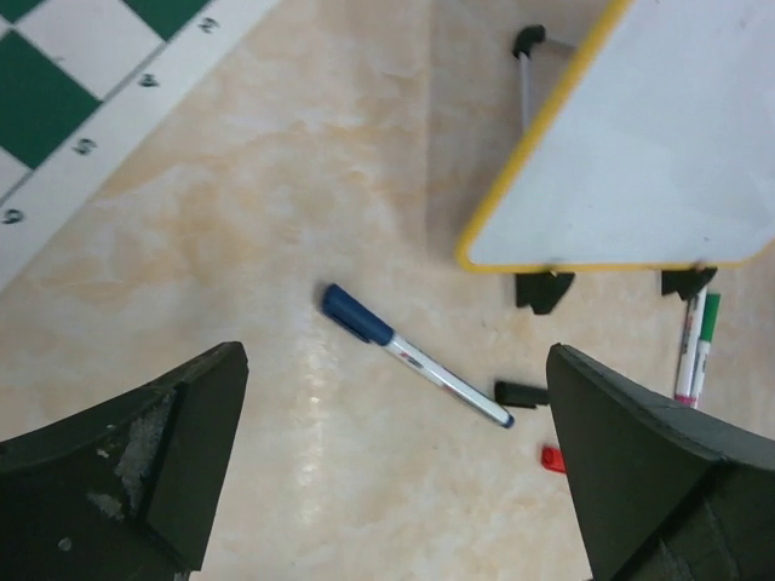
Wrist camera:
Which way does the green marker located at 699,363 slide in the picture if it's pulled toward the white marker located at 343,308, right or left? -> left
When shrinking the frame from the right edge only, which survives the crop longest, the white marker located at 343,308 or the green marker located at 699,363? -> the white marker
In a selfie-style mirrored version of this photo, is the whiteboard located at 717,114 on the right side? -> no
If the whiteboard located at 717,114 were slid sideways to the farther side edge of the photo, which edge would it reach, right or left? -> left
